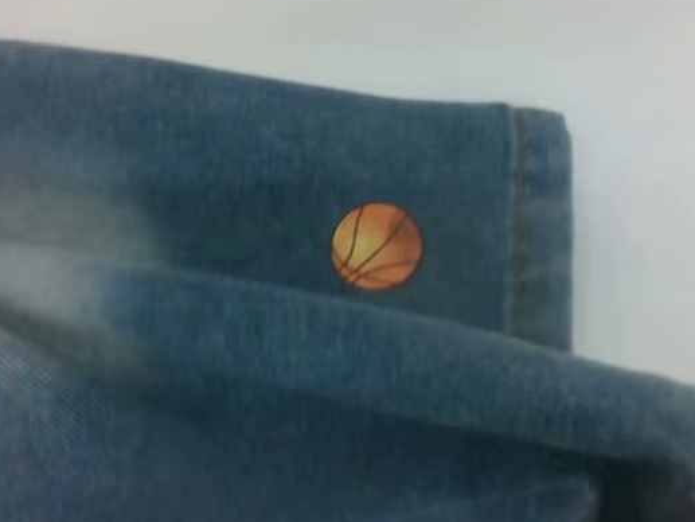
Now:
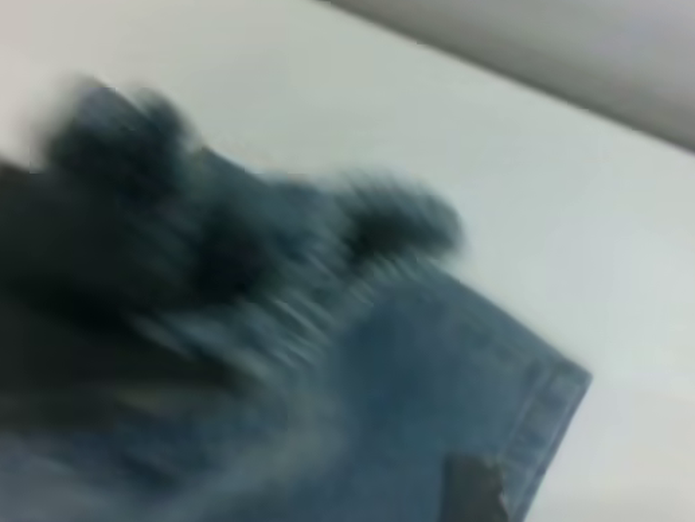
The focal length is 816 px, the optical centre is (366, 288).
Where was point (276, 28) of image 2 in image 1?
out of view
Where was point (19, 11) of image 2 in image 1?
out of view
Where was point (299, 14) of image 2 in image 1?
out of view
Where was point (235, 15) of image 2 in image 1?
out of view
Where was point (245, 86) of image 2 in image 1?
out of view
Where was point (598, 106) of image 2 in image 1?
out of view
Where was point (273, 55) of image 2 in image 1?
out of view
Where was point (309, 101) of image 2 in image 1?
out of view
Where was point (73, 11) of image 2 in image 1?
out of view
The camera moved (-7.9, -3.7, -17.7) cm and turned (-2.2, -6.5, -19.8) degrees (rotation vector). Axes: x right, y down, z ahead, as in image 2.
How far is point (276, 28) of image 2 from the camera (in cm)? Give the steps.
In image 1: out of view, so can't triangulate
Depth ≈ 51.4 cm
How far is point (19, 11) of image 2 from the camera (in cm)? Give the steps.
In image 1: out of view, so can't triangulate
Depth ≈ 53.0 cm
